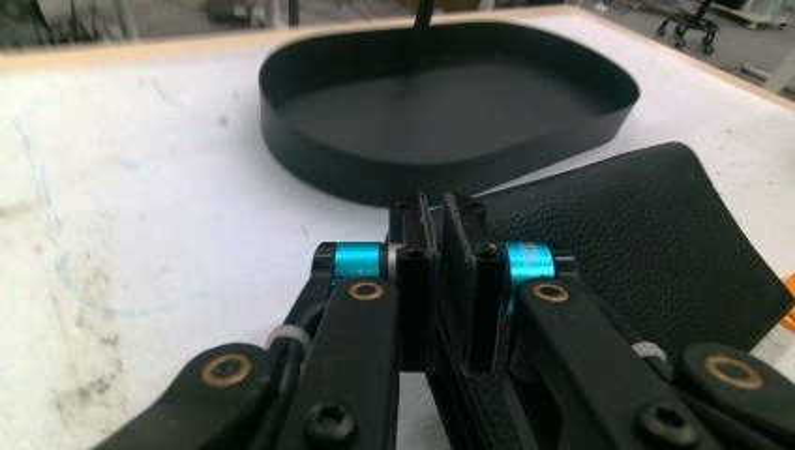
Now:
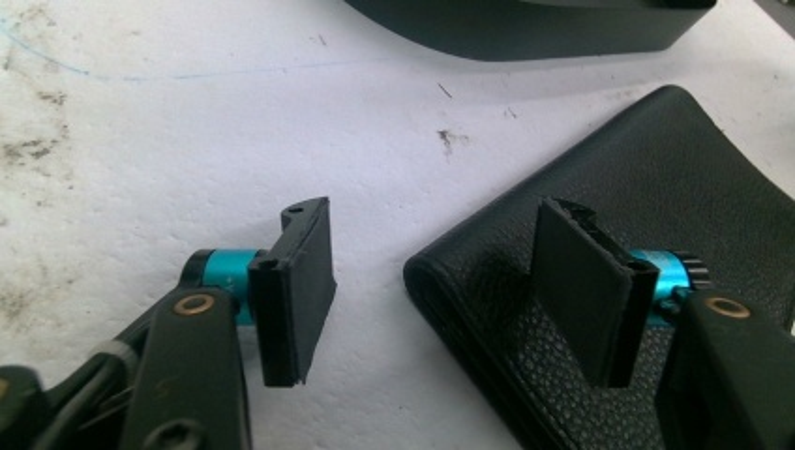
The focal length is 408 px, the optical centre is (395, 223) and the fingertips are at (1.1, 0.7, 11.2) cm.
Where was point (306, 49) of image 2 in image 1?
[292, 243]
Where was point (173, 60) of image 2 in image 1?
[193, 284]
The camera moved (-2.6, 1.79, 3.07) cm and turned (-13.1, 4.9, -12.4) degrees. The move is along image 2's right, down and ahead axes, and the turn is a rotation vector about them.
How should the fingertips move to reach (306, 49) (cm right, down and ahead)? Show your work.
Match in image 1: (292, 243)
Lens distortion: small
Corrected for the turn = (292, 243) rotated by (13.1, -4.9, 12.4) degrees = (260, 121)
Parallax in y = 121 - 49 = 72 px
Pixels from centre = 121 - 223 = -102 px
Depth = (focal length * move down - pixels from centre * move ahead) / parallax = (408 * 1.79 - (-102) * 3.07) / 72 = (730.32 - (-313.14)) / 72 = 1043.46 / 72 = 14.5 cm
Right of the camera = (x - centre x) * depth / focal length = (306 - 395) * 14.5 / 408 = -3.2 cm
Down from the camera = (y - centre y) * depth / focal length = (49 - 223) * 14.5 / 408 = -6.2 cm
From the fingertips = (right, down, depth) - fingertips = (-3.2, -6.2, 14.5) - (1.1, 0.7, 11.2) = (-4.3, -6.9, 3.3) cm
Between the fingers? no
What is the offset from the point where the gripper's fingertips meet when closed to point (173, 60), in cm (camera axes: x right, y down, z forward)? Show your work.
Match in image 1: (193, 284)
Lens distortion: small
Corrected for the turn = (193, 284) rotated by (13.1, -4.9, 12.4) degrees = (148, 140)
Parallax in y = 140 - 60 = 80 px
Pixels from centre = 140 - 223 = -83 px
Depth = (focal length * move down - pixels from centre * move ahead) / parallax = (408 * 1.79 - (-83) * 3.07) / 80 = (730.32 - (-254.81)) / 80 = 985.13 / 80 = 12.3 cm
Right of the camera = (x - centre x) * depth / focal length = (173 - 395) * 12.3 / 408 = -6.7 cm
Down from the camera = (y - centre y) * depth / focal length = (60 - 223) * 12.3 / 408 = -4.9 cm
From the fingertips = (right, down, depth) - fingertips = (-6.7, -4.9, 12.3) - (1.1, 0.7, 11.2) = (-7.8, -5.6, 1.1) cm
Between the fingers? no
